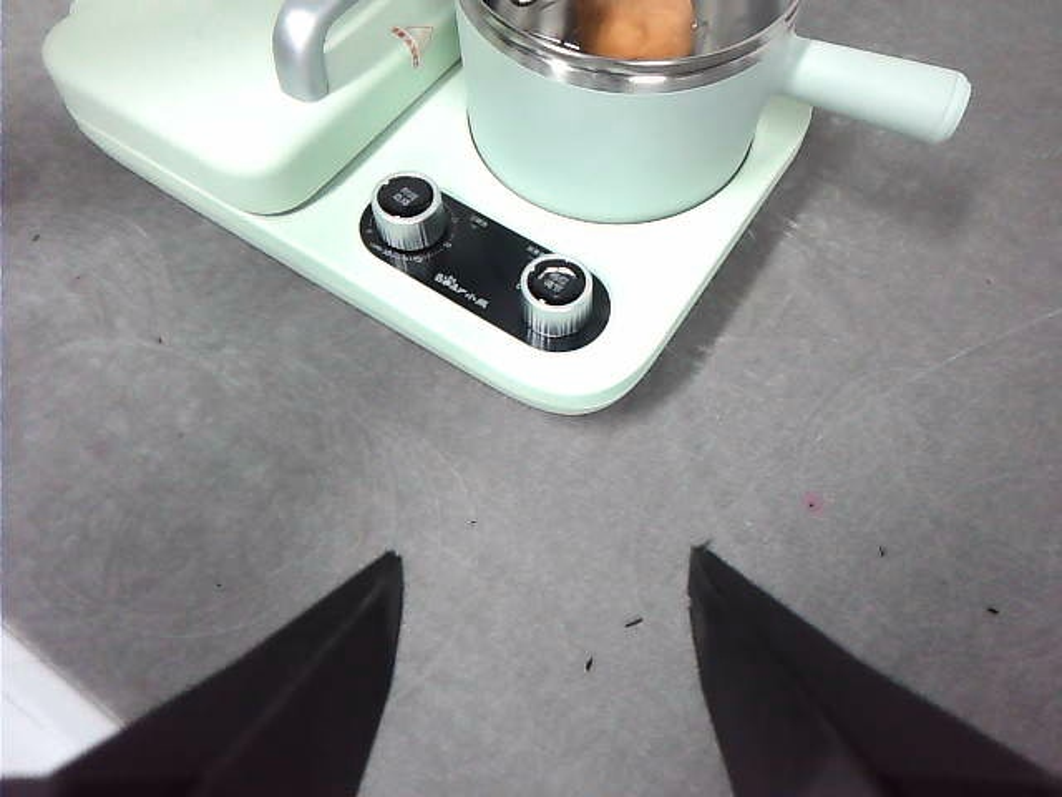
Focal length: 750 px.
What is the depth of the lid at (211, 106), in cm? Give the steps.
True size ≈ 17.0 cm
Opposite edges: (68, 106), (404, 106)
Apparent size = 404 - 68 = 336 px
Depth = focal length · true size / apparent size = 750 · 17.0 / 336 = 37.9 cm
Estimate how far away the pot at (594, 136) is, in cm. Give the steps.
True size ≈ 22.4 cm
Opposite edges: (468, 111), (964, 111)
Apparent size = 964 - 468 = 496 px
Depth = focal length · true size / apparent size = 750 · 22.4 / 496 = 33.9 cm
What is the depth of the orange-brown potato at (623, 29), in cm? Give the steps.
True size ≈ 5.2 cm
Opposite edges: (579, 29), (692, 29)
Apparent size = 692 - 579 = 113 px
Depth = focal length · true size / apparent size = 750 · 5.2 / 113 = 34.5 cm
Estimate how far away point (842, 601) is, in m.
0.342
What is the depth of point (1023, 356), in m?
0.404
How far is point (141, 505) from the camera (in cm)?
35.7
